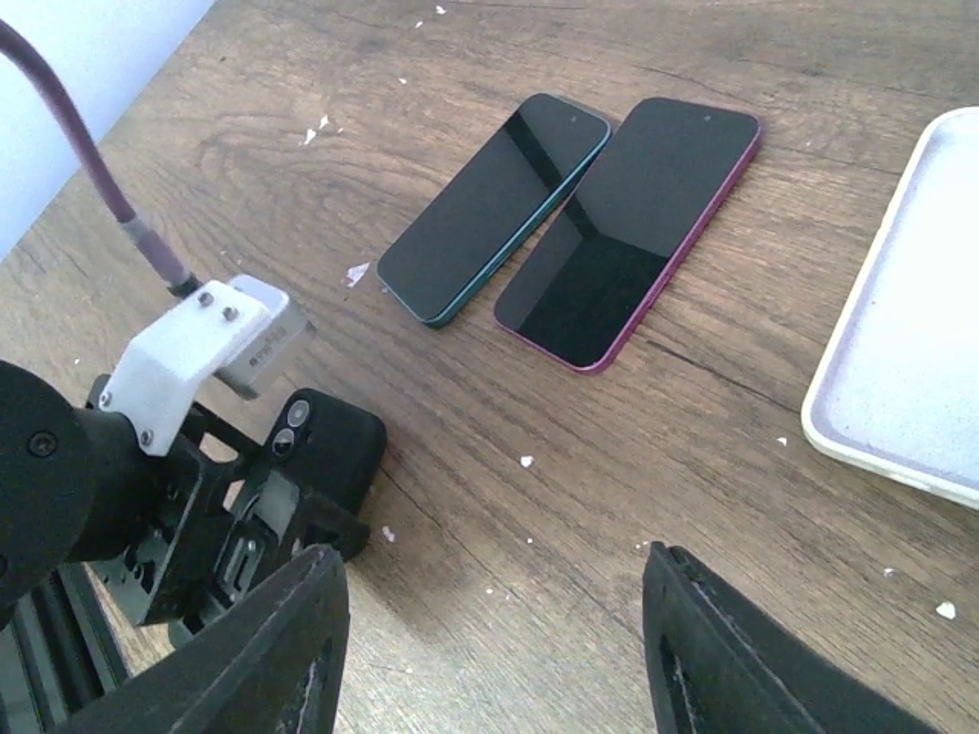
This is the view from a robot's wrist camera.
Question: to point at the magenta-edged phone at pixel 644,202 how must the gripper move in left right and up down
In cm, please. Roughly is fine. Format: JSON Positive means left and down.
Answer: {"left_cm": -7, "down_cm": -2}

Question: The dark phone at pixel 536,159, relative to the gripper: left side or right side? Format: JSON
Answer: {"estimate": "right"}

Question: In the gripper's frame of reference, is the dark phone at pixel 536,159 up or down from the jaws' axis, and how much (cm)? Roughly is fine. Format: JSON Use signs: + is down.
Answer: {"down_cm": -4}

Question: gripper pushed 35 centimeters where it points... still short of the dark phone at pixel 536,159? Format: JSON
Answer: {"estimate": false}

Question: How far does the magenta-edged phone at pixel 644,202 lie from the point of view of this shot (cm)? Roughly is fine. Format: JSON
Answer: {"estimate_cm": 29}

